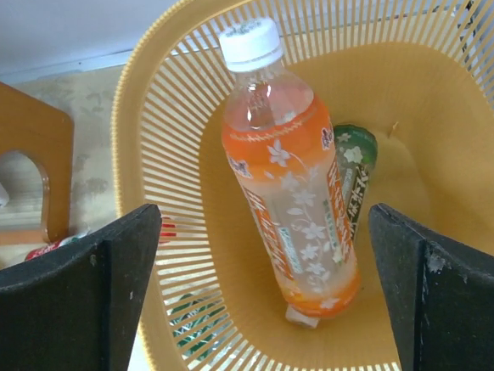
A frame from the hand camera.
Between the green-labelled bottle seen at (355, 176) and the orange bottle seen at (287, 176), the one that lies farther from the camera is the green-labelled bottle.
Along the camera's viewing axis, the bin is 13.0 inches out.
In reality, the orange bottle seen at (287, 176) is 2.3 inches wide.
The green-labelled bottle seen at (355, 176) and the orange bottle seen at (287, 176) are 7.6 inches apart.
